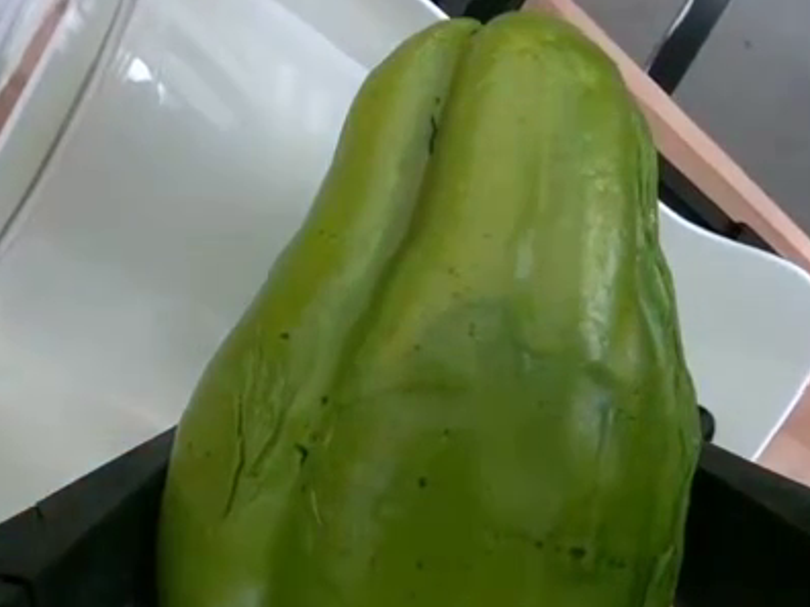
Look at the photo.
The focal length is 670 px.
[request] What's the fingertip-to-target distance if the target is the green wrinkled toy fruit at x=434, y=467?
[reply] Approximately 39 millimetres
